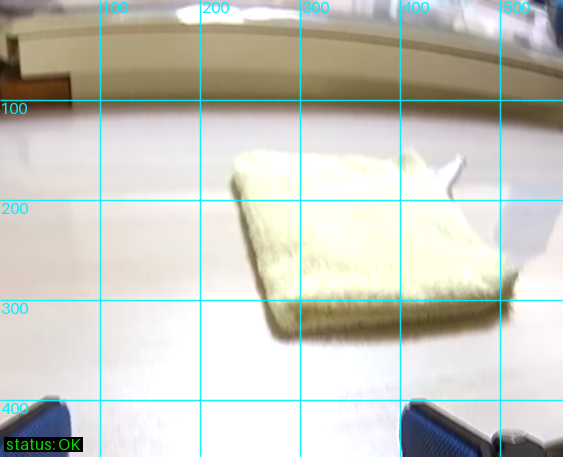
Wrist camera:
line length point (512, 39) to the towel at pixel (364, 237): 42.5 cm
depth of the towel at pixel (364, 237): 27.2 cm
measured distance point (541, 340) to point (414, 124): 29.2 cm
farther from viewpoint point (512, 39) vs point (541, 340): Point (512, 39)
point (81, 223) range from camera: 28.8 cm
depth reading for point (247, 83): 49.7 cm
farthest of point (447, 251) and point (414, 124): Point (414, 124)
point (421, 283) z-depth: 24.4 cm
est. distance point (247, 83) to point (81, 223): 26.5 cm
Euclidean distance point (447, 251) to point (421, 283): 3.9 cm
